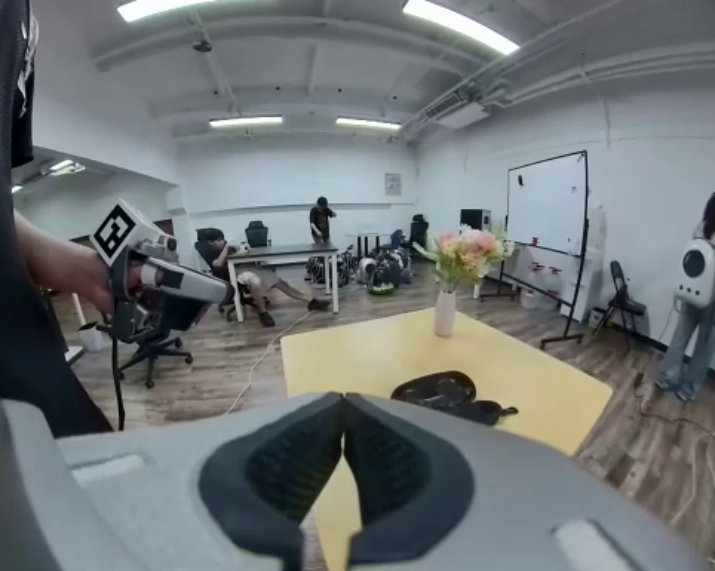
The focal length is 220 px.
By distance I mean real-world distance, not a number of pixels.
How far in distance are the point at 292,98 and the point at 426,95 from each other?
2.723 metres

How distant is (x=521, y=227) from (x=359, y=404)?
3.298m

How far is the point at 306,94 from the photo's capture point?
3.503 meters

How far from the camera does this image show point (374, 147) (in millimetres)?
5387

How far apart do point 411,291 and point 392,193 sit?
344.1 cm

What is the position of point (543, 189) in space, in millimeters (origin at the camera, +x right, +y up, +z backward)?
(2099, 1062, -2002)

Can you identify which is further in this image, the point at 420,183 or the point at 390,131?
the point at 420,183

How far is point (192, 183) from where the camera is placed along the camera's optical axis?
13.510ft

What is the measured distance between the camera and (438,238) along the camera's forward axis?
21.23 inches

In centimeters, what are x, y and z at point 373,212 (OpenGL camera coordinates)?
(42.3, 192.6, -576.5)

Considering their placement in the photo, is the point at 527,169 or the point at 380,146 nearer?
the point at 527,169

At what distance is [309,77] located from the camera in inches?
118.64

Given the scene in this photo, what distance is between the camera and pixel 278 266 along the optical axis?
4866 millimetres

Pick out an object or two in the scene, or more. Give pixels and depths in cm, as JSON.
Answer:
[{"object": "case", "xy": [444, 390], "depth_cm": 39.0}]

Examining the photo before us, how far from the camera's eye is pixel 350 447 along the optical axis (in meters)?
0.099

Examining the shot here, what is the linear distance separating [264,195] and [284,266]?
5.774 feet

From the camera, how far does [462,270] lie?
51.8 cm

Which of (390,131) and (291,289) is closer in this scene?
(291,289)
